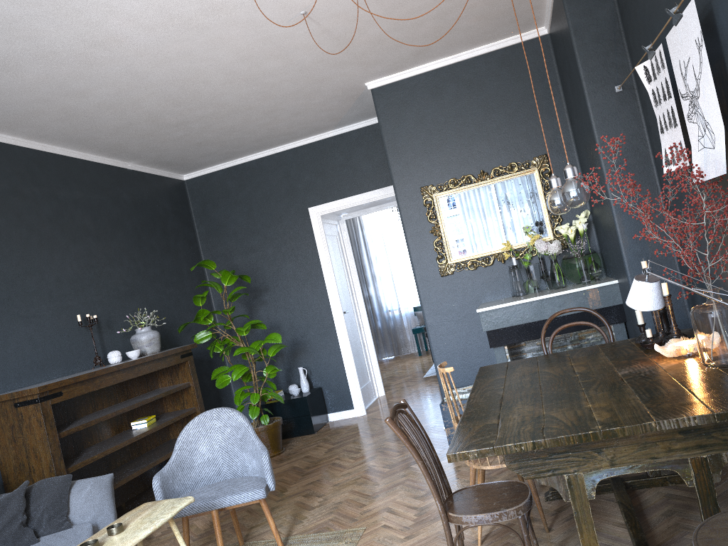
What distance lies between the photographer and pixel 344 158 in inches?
261

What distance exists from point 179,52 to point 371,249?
7519 mm

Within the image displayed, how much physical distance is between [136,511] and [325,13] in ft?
9.76

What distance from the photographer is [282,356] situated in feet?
22.7

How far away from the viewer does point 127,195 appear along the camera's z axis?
5978mm

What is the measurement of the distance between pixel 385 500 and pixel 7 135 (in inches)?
148

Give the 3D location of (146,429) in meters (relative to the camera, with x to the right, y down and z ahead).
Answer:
(-1.71, 1.15, 4.96)

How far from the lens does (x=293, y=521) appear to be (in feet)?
12.8

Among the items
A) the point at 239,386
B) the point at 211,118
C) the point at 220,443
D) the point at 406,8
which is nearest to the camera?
the point at 220,443

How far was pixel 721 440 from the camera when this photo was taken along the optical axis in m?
2.00

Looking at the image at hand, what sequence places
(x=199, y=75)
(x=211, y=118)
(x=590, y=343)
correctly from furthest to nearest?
(x=211, y=118) → (x=590, y=343) → (x=199, y=75)

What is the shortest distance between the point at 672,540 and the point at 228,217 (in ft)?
18.0

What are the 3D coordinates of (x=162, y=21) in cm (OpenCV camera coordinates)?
(-112, -145, 349)

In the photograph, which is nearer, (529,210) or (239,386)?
(529,210)

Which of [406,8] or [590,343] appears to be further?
[590,343]

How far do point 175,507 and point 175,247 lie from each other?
418 cm

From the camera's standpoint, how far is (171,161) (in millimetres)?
6367

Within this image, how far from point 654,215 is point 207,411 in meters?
2.94

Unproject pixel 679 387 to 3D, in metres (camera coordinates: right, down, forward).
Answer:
(1.10, 0.36, 2.19)

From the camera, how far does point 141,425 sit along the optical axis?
507 cm

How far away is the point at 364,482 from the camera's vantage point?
436cm

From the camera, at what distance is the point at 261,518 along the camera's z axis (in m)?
4.09

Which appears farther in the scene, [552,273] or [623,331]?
[552,273]
